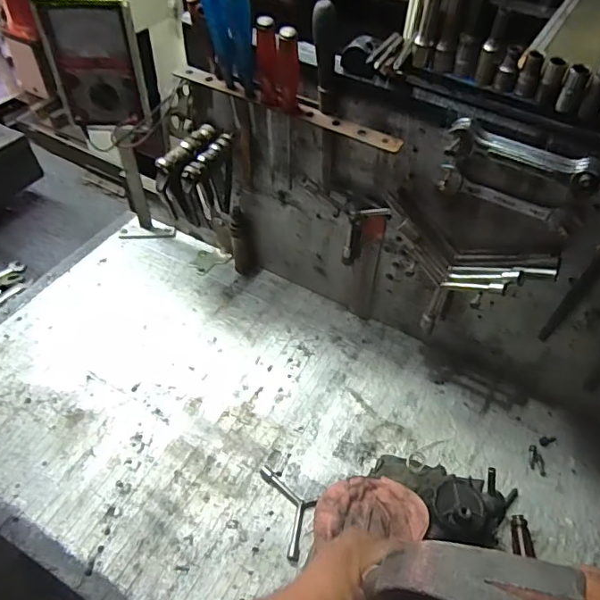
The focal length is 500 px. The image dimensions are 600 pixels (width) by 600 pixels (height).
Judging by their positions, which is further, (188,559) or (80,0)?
(80,0)

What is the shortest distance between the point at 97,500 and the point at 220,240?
1.670 ft

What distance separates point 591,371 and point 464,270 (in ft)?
0.81

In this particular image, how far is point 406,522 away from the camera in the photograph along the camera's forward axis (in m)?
0.62

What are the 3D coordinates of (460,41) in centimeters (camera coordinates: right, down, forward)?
(16.2, -25.5, 53.4)

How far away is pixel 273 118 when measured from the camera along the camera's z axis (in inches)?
27.03

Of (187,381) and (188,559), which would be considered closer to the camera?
(188,559)

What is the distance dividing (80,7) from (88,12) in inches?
0.42

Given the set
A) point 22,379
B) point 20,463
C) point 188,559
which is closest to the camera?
point 188,559

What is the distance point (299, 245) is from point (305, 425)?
0.31 metres

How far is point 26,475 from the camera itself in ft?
2.22

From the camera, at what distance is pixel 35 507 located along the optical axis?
64.6 centimetres

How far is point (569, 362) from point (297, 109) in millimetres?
508

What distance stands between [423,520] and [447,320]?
0.32 metres

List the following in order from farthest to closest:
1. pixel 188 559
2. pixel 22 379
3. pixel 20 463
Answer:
pixel 22 379 → pixel 20 463 → pixel 188 559

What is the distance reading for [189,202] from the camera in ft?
2.50

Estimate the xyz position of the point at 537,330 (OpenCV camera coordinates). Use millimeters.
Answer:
(337, 49, 708)

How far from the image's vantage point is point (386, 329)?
2.862 ft

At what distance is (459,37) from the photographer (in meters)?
0.53

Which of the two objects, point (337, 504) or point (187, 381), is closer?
point (337, 504)

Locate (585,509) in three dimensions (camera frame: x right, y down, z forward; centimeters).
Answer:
(40.2, 29.8, 67.4)

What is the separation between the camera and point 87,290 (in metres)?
0.93

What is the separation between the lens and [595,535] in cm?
65.3
